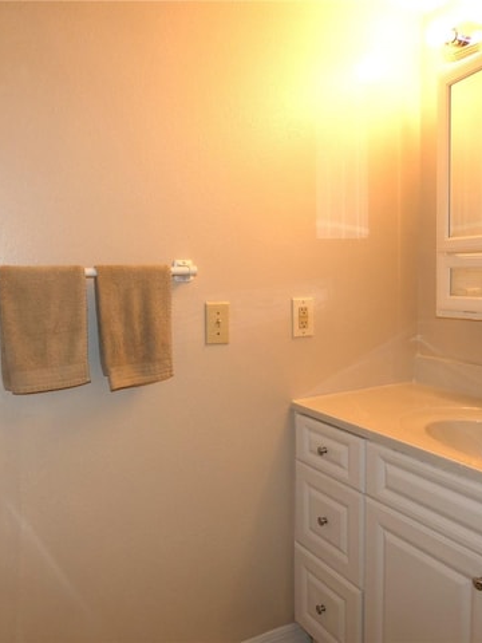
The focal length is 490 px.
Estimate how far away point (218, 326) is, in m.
1.44
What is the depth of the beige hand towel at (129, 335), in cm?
127.6
